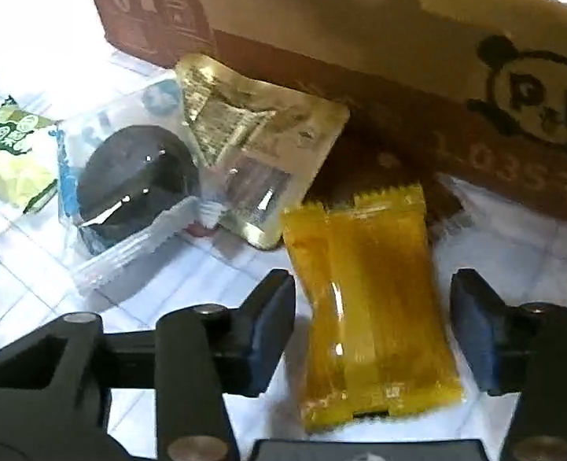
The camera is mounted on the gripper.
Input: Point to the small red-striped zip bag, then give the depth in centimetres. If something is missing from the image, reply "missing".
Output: missing
Input: How far does the spot at [419, 157] lie from the point of view of this shot?
Output: 20.2 cm
Input: Ranking the spot at [554, 149] and the dark round cookie by distance from the camera, which comes out farther? If something is missing from the image, reply "missing".
Output: The dark round cookie
Input: Please estimate how far the spot at [390, 193] lies from the box at [451, 13]. If something is missing from the image, reply "missing".
Output: 8.7 cm
Input: How long would a straight line from the spot at [211, 293] to the orange snack pack at [369, 312] be? If something is missing from the image, reply "missing".
Output: 6.5 cm
